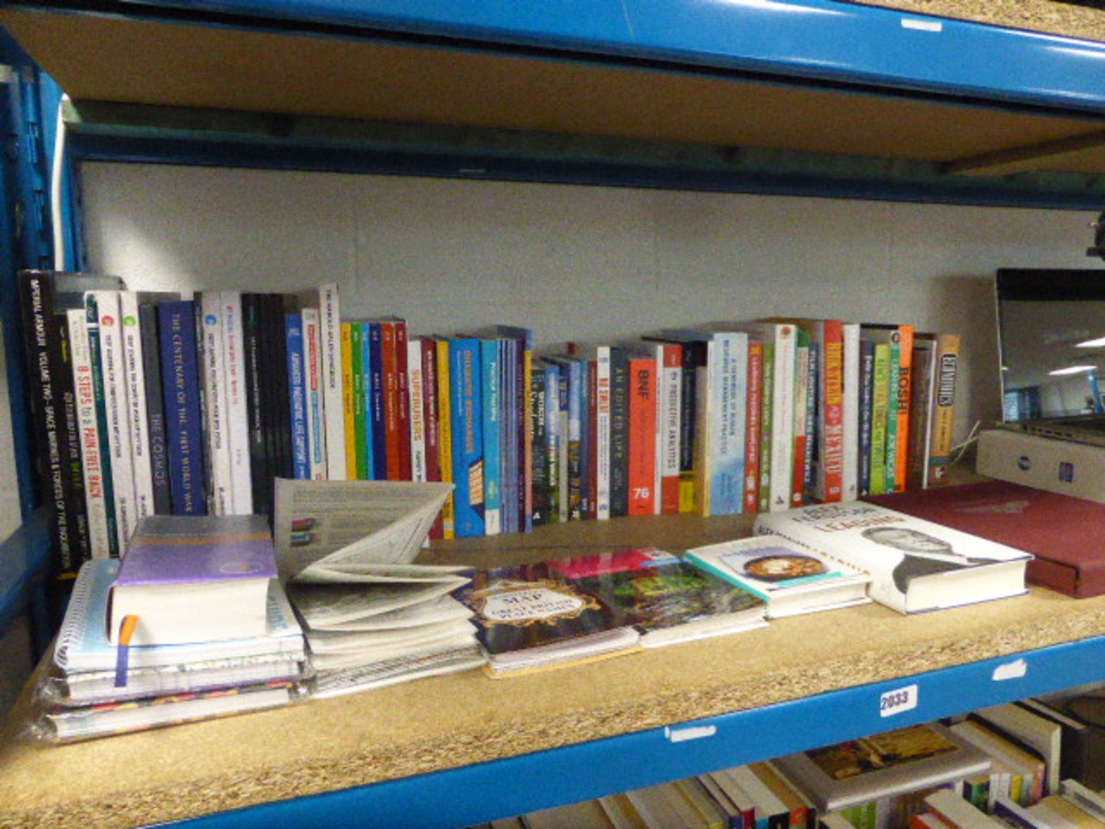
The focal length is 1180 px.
Prompt: Is the spot at (623, 293) nearer to the camera than the spiral-bound notebook, or the other way round?
Response: the spiral-bound notebook

Prompt: What's the as-the-crow-flies distance from the purple covered book at (193, 580) to the hardcover red book at (642, 436)?
Response: 64.4 cm

Prompt: Could you tell me how far apart the spiral-bound notebook at (103, 654) and the spot at (350, 452) really are?
Response: 43.1 cm

Prompt: Nearer to camera: the hardcover red book at (642, 436), or the purple covered book at (193, 580)?
Response: the purple covered book

Prompt: Tell me the distance from the viewpoint to the spot at (28, 301).
Response: 119.3 cm

Prompt: Estimate the true distance between the spot at (623, 293) and the spot at (769, 671).
Response: 71.0 cm

